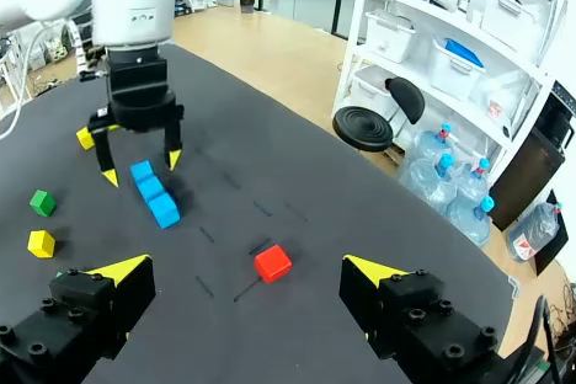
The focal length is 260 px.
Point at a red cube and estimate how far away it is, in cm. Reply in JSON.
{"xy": [271, 262], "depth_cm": 27.7}
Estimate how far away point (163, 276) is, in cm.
28.7
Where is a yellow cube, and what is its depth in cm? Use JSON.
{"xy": [42, 241], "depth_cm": 26.1}
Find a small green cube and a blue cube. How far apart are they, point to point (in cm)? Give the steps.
Small green cube: at (42, 202), depth: about 31.0 cm
Blue cube: at (163, 207), depth: about 32.3 cm
Offset across the image: about 22.0 cm
Depth offset = 32.3 - 31.0 = 1.3 cm
Straight-line distance = sqrt(offset across the image^2 + depth offset^2) = sqrt(22.0^2 + 1.3^2) = 22.0 cm
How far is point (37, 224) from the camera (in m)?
0.311
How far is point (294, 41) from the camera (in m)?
2.807
